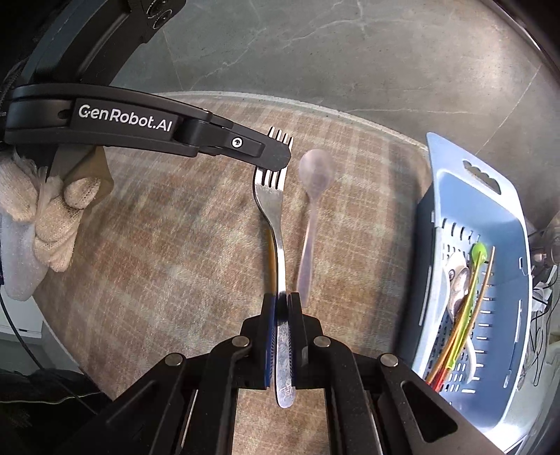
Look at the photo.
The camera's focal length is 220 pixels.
Query: Camera distance of the surface at 149,78? Report lengths in centimeters.
Result: 30.7
Query: Estimate how far from the lens the surface at 349,88 is. Report lengths in centimeters.
Result: 25.9
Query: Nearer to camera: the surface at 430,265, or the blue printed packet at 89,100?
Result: blue printed packet not visible
Query: At which pixel can you see a plaid mat, and how far away, in centimeters?
Result: 168,245, 18.1 centimeters
